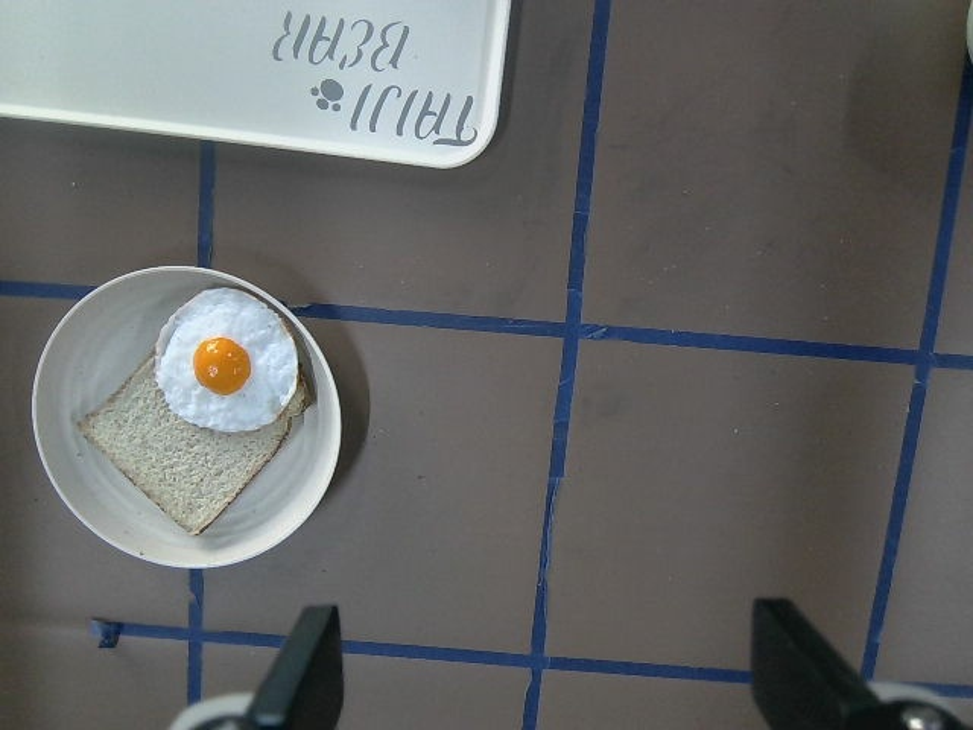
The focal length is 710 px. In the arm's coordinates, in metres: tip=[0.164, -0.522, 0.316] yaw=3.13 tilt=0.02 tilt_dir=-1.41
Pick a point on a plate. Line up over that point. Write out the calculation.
Plate: pixel (76, 488)
Where the gripper would land: (510, 408)
Gap right in the image ≈ -0.291 m
Gap up in the image ≈ -0.047 m
Image right, in the arm's axes = (cos(yaw), sin(yaw)) = (cos(3.13), sin(3.13)) = (-1.000, 0.012)
Image up, in the arm's axes = (-sin(yaw), cos(yaw)) = (-0.012, -1.000)
Move = gap right * image right + gap up * image up = -0.291 * (-1.000, 0.012) + (-0.047) * (-0.012, -1.000) = (0.292, 0.044) m
Target = tip + move = (0.164, -0.522) + (0.292, 0.044) = (0.456, -0.478) m
Length of the move = sqrt(0.292^2 + 0.044^2) = 0.295 m
Lined up to begin with (within 0.02 m)? 0.295 >= 0.02, so no
